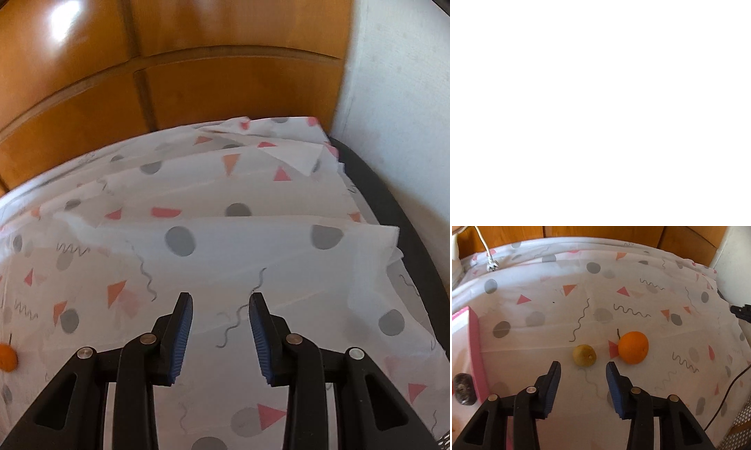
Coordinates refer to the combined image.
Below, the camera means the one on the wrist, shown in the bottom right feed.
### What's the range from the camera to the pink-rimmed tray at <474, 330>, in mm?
148 mm.

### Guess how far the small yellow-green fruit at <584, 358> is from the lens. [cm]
14.2 cm.

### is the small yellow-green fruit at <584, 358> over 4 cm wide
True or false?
False.

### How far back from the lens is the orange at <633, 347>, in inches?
5.5 in.

